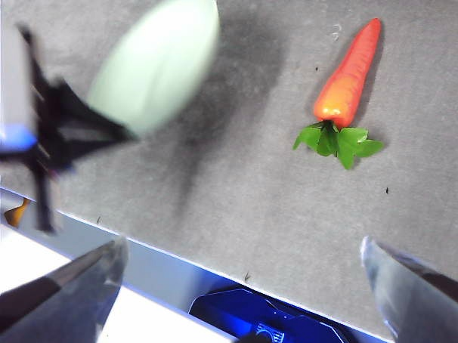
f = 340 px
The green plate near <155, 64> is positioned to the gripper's left.
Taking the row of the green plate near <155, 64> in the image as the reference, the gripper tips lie below it.
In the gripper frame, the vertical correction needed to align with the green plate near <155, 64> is 5.5 centimetres up.
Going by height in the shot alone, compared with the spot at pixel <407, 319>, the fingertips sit higher.
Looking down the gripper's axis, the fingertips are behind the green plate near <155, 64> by 28.9 centimetres.
